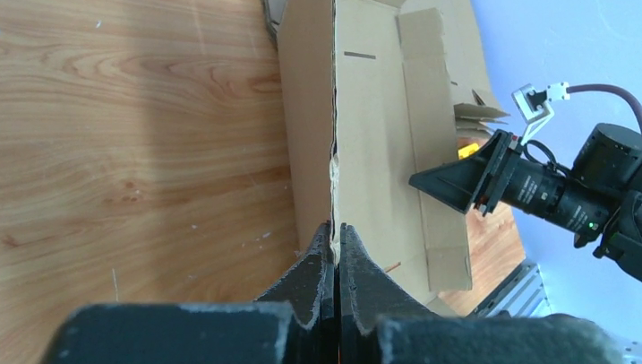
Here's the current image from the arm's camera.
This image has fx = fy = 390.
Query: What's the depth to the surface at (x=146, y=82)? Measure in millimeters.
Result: The camera is 323 millimeters from the surface at (x=146, y=82).
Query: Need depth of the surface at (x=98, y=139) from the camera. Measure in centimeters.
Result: It's 28.9 centimeters away.
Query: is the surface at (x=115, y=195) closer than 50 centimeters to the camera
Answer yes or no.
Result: yes
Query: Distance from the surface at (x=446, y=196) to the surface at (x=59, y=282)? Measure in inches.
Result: I'd say 14.3 inches.
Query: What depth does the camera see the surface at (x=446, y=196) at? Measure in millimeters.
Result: About 435 millimeters.
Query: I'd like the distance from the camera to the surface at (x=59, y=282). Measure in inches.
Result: Roughly 10.0 inches from the viewpoint.
